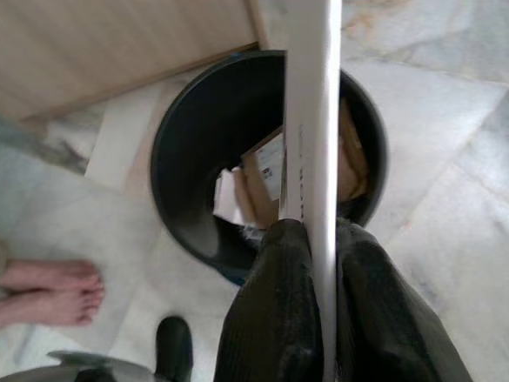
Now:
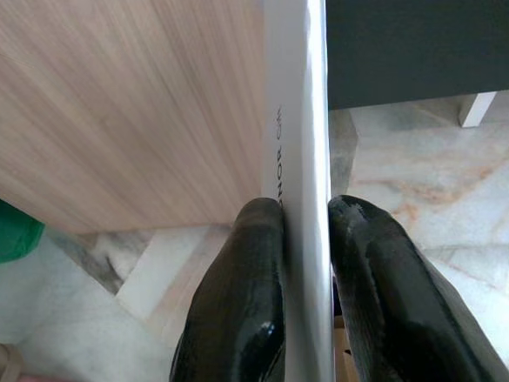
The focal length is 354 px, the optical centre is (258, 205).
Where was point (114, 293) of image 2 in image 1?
[82, 174]
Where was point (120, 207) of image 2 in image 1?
[55, 65]
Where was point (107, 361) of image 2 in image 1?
[95, 235]
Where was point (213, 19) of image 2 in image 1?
out of view
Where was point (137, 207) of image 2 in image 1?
[74, 61]
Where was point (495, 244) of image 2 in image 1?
[452, 33]
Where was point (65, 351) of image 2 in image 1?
[50, 238]
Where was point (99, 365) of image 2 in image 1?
[88, 241]
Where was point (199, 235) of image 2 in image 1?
[154, 96]
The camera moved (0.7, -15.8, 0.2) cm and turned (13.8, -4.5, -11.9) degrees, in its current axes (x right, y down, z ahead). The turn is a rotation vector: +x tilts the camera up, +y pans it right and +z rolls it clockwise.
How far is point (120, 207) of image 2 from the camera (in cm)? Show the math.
In image 1: (55, 65)
Lens distortion: small
Corrected for the turn = (55, 65) rotated by (-13.8, 4.5, 11.9) degrees = (124, 128)
Shift in y = 128 − 207 = -79 px
Pixels from centre = 128 − 205 = -77 px
Depth = (focal length × move down − pixels from centre × move ahead) ÷ shift = (354 × (-15.8) − (-77) × 0.2) ÷ (-79) = (-5593.2 − (-15.4)) ÷ (-79) = -5577.8 ÷ (-79) = 70.6 cm
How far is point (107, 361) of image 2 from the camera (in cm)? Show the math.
In image 1: (95, 235)
Lens distortion: small
Corrected for the turn = (95, 235) rotated by (-13.8, 4.5, 11.9) degrees = (110, 289)
Shift in y = 289 − 361 = -72 px
Pixels from centre = 289 − 205 = 84 px
Depth = (focal length × move down − pixels from centre × move ahead) ÷ shift = (354 × (-15.8) − 84 × 0.2) ÷ (-72) = (-5593.2 − 16.8) ÷ (-72) = -5610 ÷ (-72) = 77.9 cm
